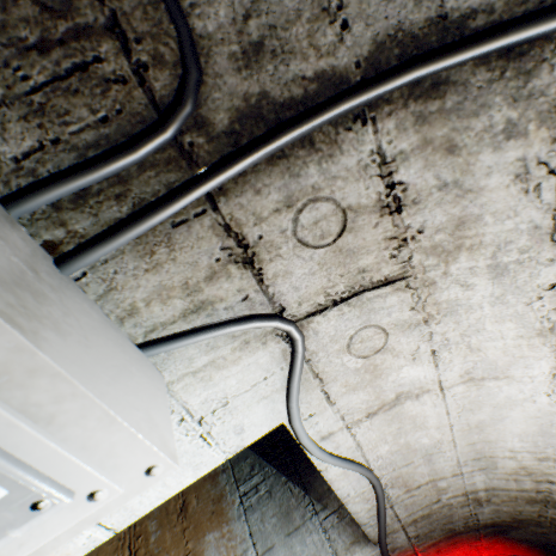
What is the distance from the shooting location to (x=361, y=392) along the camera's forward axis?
112 cm

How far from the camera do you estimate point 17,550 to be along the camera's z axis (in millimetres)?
587

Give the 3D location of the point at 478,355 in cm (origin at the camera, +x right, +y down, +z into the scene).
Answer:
(58, 22, 104)

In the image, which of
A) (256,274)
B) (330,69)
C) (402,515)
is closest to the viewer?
(330,69)

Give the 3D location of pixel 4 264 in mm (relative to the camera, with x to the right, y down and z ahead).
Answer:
(-341, -16, 526)

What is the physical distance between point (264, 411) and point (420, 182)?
2.36 ft

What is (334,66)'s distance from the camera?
2.10 ft

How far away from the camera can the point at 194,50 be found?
24.2 inches

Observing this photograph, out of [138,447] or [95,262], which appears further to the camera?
[95,262]

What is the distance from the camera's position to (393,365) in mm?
1078

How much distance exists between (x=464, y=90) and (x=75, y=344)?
0.74m

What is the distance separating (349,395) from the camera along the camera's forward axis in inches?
43.8

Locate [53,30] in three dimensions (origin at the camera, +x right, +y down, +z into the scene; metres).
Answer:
(-0.31, -0.35, 0.58)

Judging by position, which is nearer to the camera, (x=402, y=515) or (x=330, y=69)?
(x=330, y=69)

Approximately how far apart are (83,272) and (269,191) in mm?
372

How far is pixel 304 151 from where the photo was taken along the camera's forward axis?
28.4 inches

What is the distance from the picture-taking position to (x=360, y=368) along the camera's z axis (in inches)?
41.8

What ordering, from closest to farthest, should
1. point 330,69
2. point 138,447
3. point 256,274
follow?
point 138,447
point 330,69
point 256,274

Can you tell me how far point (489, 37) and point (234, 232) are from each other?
54cm

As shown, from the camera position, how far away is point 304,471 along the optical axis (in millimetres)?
2113

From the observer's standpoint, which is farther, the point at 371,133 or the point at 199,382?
the point at 199,382

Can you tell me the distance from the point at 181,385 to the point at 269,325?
254 millimetres

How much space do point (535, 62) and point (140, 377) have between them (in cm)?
86
